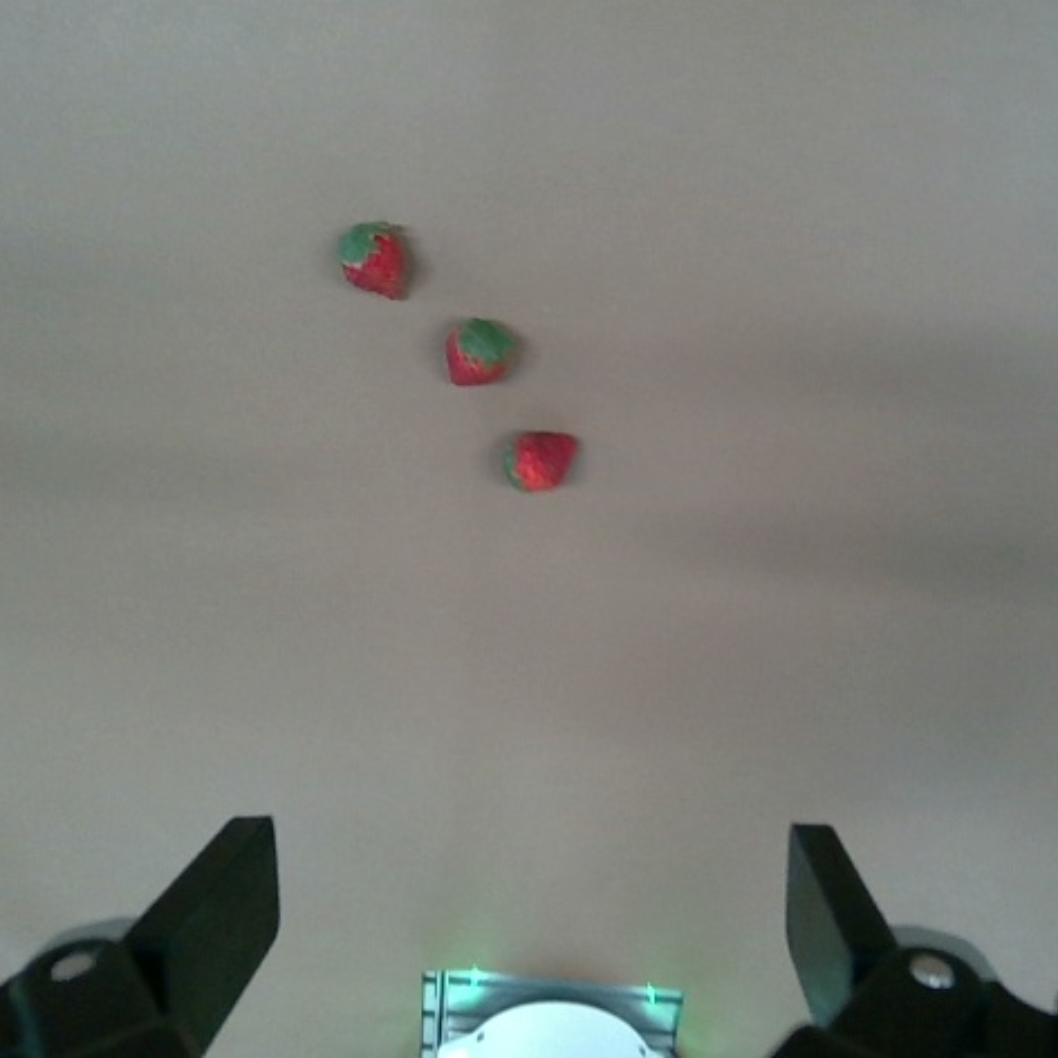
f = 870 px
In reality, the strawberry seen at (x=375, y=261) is 1 in wide.
